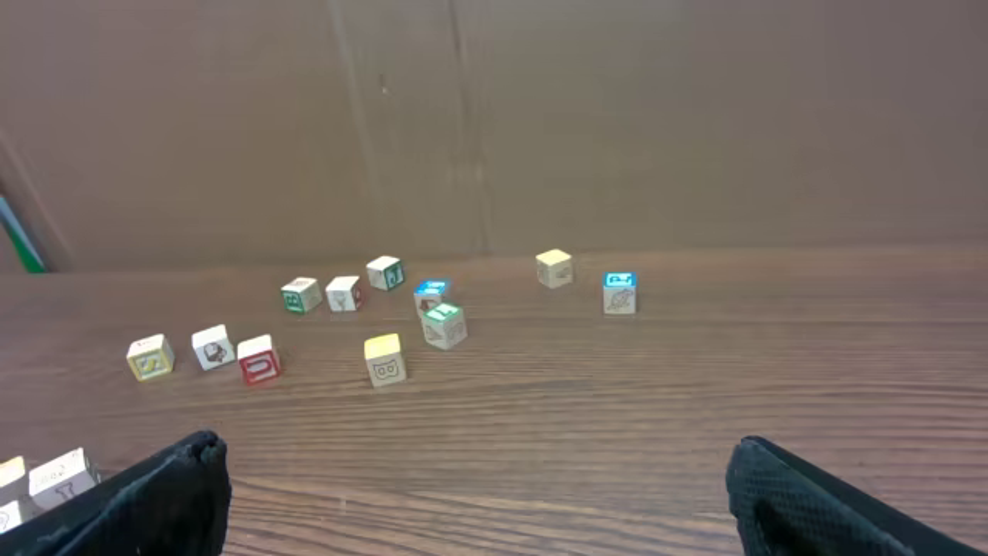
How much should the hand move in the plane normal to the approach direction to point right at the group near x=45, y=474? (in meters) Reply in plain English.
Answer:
Move the gripper 0.304 meters to the left and 0.193 meters down.
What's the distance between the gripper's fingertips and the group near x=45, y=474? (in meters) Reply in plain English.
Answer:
It's 0.401 meters.
